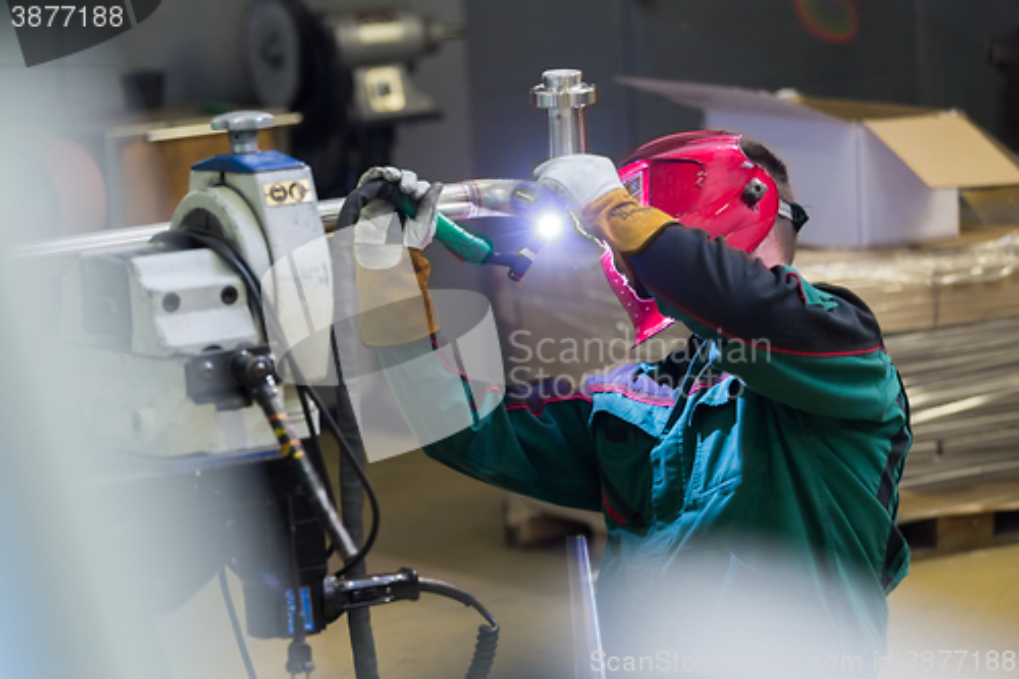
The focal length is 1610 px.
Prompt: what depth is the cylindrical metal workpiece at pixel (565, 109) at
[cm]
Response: The range from the camera to the cylindrical metal workpiece at pixel (565, 109) is 270.0 cm.

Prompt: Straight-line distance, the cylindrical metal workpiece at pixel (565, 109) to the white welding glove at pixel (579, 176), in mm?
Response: The real-world distance between the cylindrical metal workpiece at pixel (565, 109) and the white welding glove at pixel (579, 176) is approximately 178 mm.

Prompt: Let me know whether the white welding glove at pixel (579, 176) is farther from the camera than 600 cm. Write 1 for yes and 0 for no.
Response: 0

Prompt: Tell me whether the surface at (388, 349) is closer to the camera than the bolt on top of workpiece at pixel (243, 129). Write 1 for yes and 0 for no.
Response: 0

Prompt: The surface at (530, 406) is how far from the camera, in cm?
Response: Along the camera's viewing axis, the surface at (530, 406) is 353.4 cm out.

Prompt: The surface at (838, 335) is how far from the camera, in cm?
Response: Seen from the camera, the surface at (838, 335) lies at a depth of 288.8 cm.

